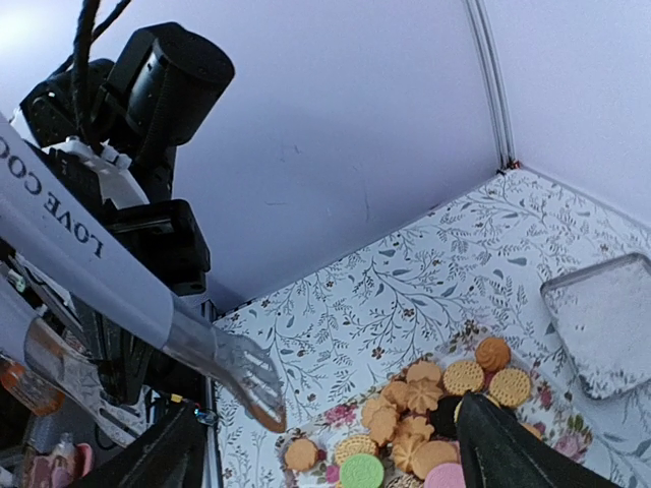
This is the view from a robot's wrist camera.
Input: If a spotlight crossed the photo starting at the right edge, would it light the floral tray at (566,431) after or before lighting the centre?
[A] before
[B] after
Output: A
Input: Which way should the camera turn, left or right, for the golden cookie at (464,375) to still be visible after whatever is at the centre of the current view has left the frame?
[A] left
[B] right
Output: B
